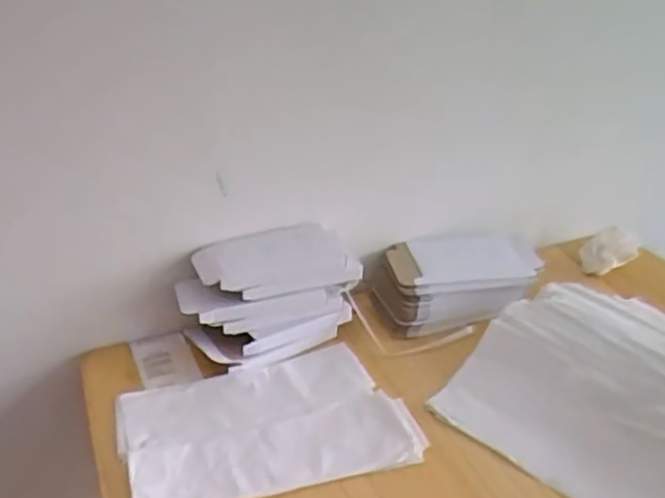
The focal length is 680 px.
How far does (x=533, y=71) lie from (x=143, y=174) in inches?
15.53

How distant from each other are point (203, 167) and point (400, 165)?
23.4 centimetres

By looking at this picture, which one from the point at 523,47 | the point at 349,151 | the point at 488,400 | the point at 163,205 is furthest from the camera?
the point at 349,151

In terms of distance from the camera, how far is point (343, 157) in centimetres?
81.6

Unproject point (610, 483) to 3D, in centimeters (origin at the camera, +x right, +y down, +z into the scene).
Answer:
(23.1, 19.4, 56.4)

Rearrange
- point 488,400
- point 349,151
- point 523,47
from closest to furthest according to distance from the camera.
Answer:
point 523,47 < point 488,400 < point 349,151

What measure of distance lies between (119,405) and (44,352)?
13.5 centimetres

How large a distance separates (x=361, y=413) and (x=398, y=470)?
72 millimetres

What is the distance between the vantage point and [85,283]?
728 millimetres

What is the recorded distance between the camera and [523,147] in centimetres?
73.5

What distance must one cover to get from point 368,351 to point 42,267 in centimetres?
35.8

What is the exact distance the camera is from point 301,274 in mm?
724

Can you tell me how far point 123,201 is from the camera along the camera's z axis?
71.1cm

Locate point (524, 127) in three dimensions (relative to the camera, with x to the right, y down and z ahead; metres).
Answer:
(0.198, -0.126, 0.700)

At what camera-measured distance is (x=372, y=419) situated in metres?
0.641

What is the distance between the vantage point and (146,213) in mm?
719

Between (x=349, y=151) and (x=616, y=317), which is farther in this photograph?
(x=349, y=151)

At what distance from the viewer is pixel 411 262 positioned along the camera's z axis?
0.817m

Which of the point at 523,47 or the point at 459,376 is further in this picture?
the point at 459,376

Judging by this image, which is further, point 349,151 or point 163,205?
point 349,151

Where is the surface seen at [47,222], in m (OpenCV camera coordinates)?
(-0.295, -0.027, 0.703)

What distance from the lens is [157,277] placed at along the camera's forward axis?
2.441 ft

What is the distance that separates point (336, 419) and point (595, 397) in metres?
0.238
